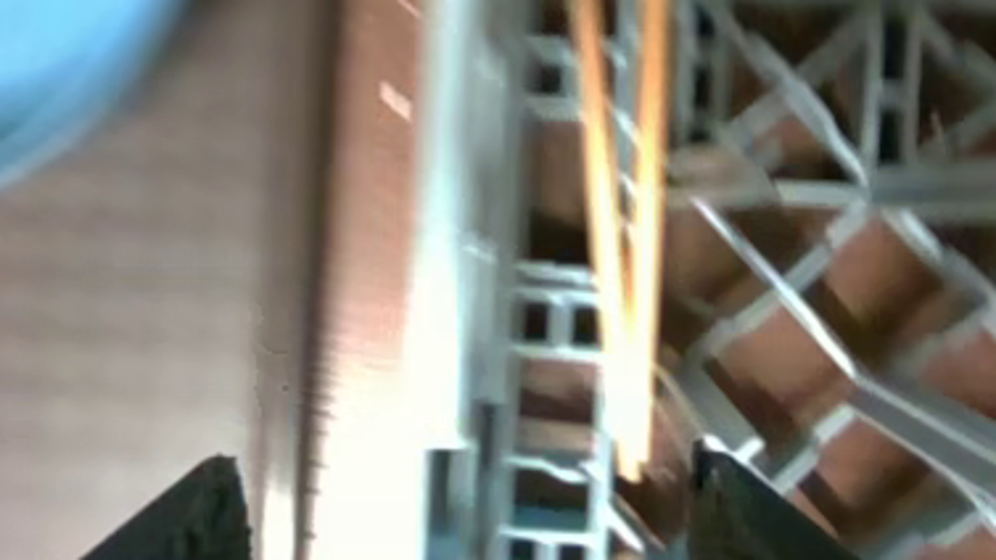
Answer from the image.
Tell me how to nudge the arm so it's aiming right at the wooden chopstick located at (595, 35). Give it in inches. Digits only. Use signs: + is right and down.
+1.5, -0.8
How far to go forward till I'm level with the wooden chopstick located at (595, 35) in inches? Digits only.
6.0
